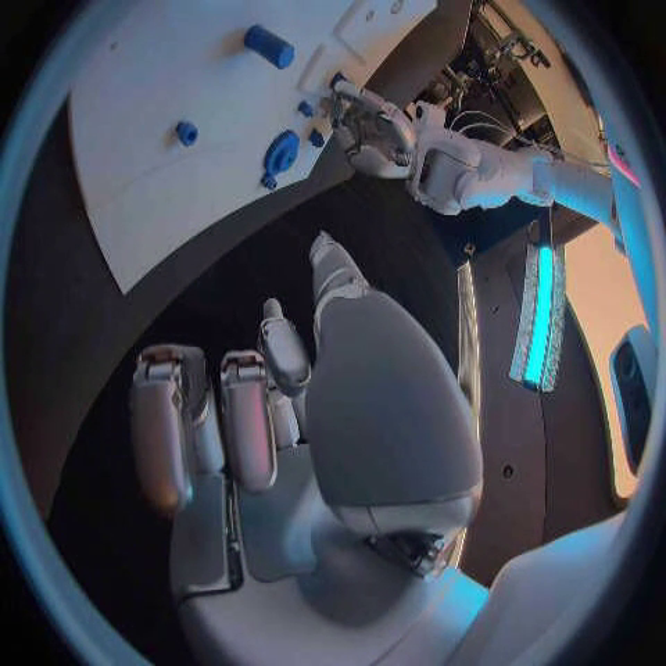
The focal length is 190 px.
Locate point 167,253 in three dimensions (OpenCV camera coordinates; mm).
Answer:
(-194, -76, 168)

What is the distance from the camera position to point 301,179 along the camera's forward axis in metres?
0.38

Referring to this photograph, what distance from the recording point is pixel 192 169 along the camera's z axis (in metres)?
0.12

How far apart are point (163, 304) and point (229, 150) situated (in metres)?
0.21

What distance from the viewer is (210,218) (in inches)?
8.06

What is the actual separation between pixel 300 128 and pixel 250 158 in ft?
0.30

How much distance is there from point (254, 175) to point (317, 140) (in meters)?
0.12

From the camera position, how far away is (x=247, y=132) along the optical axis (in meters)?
0.14

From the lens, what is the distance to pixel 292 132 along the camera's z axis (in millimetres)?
201

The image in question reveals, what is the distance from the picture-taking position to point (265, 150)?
7.70 inches

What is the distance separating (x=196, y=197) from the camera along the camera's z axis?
6.08 inches

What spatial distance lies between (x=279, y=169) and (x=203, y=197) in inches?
4.69

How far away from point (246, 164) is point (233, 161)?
27 mm

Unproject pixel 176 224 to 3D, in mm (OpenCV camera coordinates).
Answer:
(-167, -96, 153)

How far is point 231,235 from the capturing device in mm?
297

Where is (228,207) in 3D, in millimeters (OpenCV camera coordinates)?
(-143, -143, 222)

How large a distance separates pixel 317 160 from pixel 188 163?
0.32 metres

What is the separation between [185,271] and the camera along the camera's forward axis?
9.34 inches
